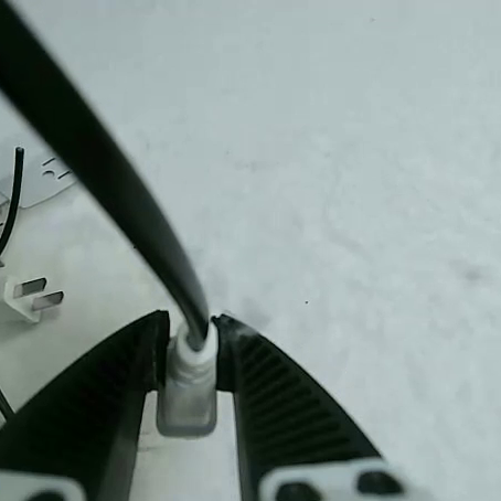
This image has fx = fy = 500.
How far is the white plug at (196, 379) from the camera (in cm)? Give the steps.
Physical span: about 1.2 cm
Edges: (166, 379), (216, 379)
Apparent span = 216 - 166 = 50 px
Distance from the camera = focal length * physical span / apparent span = 500 * 1.2 / 50 = 12.0 cm
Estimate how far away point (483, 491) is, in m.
0.166
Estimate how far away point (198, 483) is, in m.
0.184
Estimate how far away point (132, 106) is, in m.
0.268
